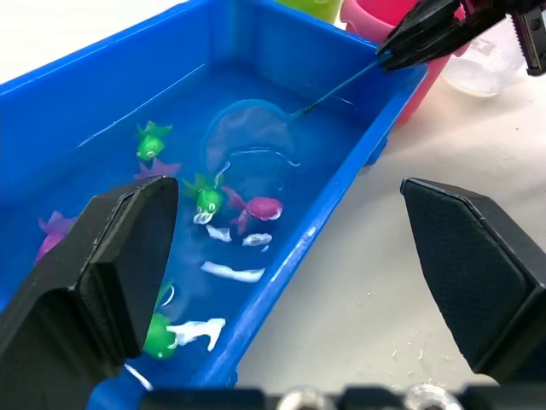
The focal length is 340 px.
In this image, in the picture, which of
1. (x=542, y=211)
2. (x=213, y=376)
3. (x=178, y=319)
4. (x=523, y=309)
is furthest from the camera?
(x=542, y=211)

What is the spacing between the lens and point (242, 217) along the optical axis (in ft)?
0.751

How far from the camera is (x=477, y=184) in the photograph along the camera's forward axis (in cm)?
30.6

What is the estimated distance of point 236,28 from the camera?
0.303 m

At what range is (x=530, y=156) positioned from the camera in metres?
0.338

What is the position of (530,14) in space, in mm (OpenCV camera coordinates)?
(150, -108, 192)

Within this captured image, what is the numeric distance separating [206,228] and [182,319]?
0.059 meters

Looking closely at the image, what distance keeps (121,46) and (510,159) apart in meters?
0.365

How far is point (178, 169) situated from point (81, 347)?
19.9 centimetres

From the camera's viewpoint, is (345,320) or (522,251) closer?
(522,251)

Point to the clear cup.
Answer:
[482, 63]

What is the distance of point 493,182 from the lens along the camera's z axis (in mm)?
310

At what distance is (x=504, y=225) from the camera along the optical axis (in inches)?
2.60

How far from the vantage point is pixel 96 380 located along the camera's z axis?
6.4 centimetres

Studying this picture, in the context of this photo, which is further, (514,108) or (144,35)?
(514,108)

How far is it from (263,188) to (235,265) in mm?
63

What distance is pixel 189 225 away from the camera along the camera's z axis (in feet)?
0.728

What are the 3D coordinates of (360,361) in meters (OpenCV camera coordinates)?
(0.053, 0.094, 0.198)
